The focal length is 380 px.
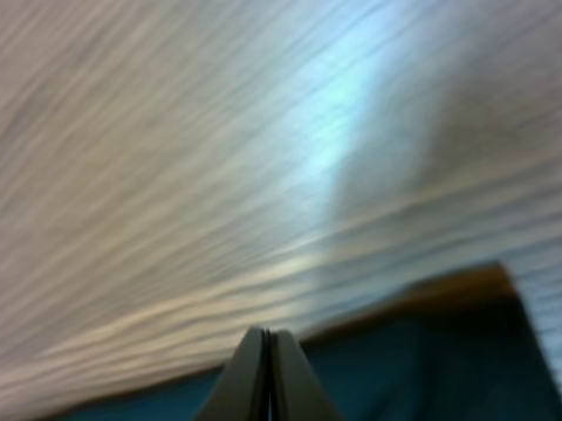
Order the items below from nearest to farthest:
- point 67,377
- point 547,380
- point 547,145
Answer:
1. point 547,145
2. point 547,380
3. point 67,377

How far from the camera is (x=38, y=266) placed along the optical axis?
205 millimetres

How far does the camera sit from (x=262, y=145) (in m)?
0.147

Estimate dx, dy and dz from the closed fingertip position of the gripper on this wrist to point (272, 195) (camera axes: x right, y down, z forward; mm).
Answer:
(-1, -40, 58)

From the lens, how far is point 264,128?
145 millimetres

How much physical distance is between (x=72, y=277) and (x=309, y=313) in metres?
0.130

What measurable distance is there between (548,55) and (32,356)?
29.6cm

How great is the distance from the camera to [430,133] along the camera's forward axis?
5.09 inches

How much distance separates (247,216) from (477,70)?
3.81 inches

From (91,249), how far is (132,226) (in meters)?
0.032

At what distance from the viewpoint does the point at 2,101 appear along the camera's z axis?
7.04 inches

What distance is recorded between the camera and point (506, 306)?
13.9cm

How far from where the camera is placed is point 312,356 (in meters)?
0.169

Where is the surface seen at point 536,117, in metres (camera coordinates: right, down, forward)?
(0.079, -0.029, 0.119)

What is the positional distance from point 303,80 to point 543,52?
0.241 ft

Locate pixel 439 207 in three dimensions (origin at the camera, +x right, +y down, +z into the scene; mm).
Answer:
(56, -1, 136)

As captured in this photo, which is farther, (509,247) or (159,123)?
(159,123)

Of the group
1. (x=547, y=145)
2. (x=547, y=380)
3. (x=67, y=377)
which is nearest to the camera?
(x=547, y=145)

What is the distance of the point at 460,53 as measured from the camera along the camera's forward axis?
4.72 inches

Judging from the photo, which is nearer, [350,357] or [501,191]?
[501,191]

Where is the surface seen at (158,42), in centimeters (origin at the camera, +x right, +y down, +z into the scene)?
(-4.8, -6.6, 14.7)

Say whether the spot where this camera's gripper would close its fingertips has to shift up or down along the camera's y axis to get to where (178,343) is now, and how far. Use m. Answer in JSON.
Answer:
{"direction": "down", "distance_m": 0.033}

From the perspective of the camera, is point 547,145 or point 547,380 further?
point 547,380

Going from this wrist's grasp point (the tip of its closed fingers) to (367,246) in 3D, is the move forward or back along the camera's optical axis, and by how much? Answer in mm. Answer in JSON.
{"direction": "forward", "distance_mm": 52}

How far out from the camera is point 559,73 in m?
0.114

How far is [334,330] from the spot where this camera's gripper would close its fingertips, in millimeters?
74

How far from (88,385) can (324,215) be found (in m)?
0.183
